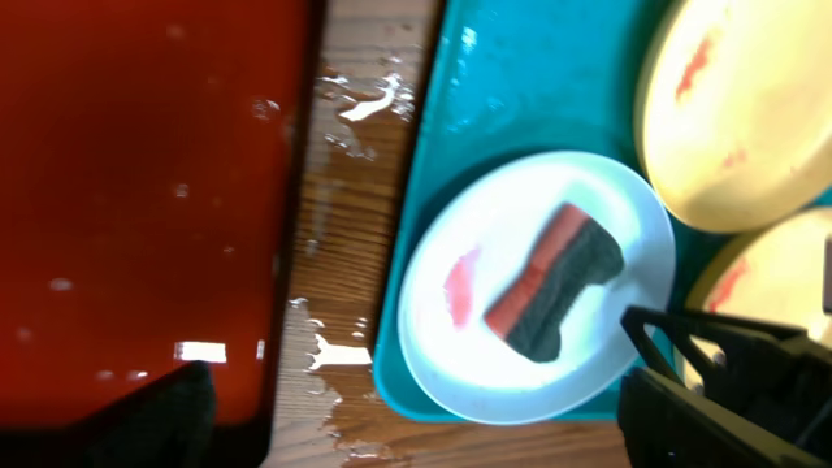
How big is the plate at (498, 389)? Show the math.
Physical size ≈ 18.8 cm
Edges: (411, 371), (661, 204)
Size in the image = sqrt((661 - 411)^2 + (371 - 204)^2) = 301 px
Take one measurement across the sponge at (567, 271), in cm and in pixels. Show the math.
Physical size ≈ 8.8 cm
Edges: (512, 346), (600, 227)
Size in the image = sqrt((600 - 512)^2 + (346 - 227)^2) = 148 px
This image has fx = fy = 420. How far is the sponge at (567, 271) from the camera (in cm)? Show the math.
Distance from the camera = focal length * physical size / size in the image = 420 * 8.8 / 148 = 25.0 cm
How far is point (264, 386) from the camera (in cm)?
25.4
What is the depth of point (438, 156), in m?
0.23
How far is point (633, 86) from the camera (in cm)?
24.7
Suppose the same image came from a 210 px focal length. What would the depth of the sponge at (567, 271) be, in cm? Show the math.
Distance from the camera = focal length * physical size / size in the image = 210 * 8.8 / 148 = 12.5 cm
